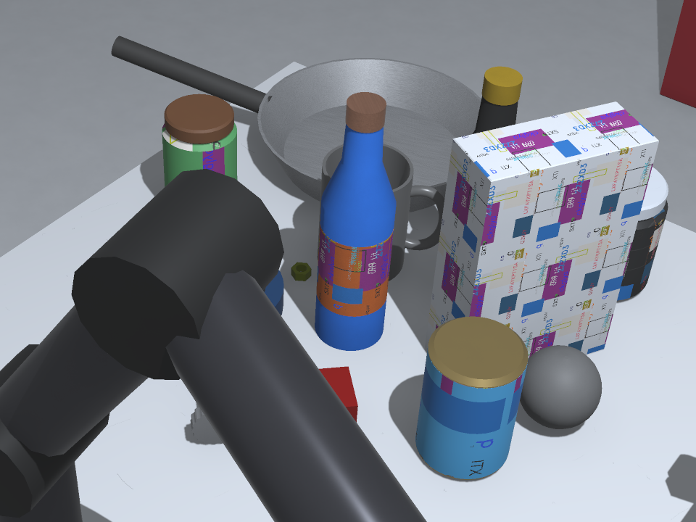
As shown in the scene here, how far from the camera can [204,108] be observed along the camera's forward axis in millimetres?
1133

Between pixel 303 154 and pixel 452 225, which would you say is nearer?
pixel 452 225

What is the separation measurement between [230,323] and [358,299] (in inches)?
19.33

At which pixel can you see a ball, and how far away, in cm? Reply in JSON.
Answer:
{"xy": [560, 387], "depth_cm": 95.9}

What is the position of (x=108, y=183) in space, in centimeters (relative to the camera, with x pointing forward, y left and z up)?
(261.8, 50.5, 16.4)

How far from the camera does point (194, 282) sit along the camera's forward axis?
1.745 feet

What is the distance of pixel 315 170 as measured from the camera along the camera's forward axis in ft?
4.09

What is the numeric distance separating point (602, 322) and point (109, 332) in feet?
1.93

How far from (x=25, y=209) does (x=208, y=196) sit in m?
2.06

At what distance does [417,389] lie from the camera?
102.8 cm

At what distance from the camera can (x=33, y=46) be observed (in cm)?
301.5

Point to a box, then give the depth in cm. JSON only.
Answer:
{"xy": [542, 225], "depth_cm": 93.8}

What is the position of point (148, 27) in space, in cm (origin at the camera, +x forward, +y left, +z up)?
(311.7, 50.0, 58.7)

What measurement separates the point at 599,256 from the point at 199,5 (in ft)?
7.85

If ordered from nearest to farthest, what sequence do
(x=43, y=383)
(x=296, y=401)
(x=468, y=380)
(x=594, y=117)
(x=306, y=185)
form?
(x=296, y=401) < (x=43, y=383) < (x=468, y=380) < (x=594, y=117) < (x=306, y=185)

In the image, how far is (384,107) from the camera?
928 millimetres

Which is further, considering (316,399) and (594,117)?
(594,117)

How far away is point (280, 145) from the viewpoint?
4.149 feet

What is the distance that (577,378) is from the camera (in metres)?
0.96
